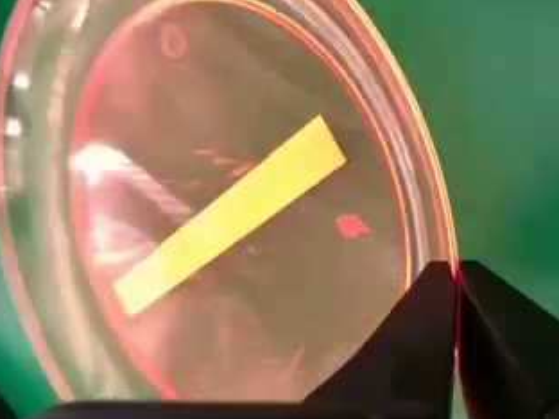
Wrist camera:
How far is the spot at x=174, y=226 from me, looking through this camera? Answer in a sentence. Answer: The camera is 17.3 centimeters from the spot at x=174, y=226.
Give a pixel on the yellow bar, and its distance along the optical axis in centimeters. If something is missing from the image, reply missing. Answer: x=232, y=215, 16.0 centimeters
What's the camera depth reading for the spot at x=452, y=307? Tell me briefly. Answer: Approximately 8.1 centimeters.
